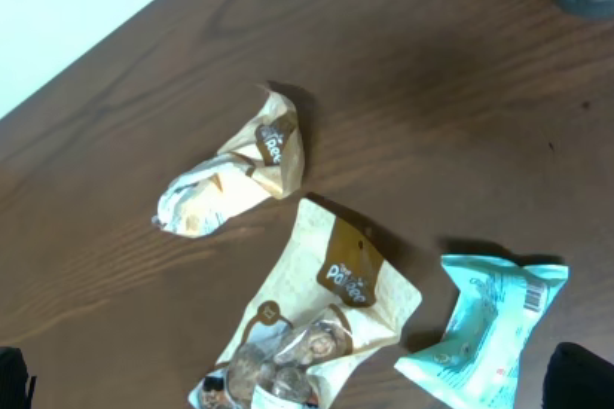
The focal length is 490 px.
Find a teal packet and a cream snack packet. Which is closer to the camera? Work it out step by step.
Teal packet: at (483, 332), depth ≈ 33.3 cm
Cream snack packet: at (318, 324), depth ≈ 39.5 cm
Depths: 33.3 < 39.5
Answer: teal packet
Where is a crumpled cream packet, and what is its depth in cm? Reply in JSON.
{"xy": [231, 176], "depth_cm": 45.8}
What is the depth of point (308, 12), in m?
0.502
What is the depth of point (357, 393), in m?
0.410
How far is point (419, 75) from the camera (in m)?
0.431
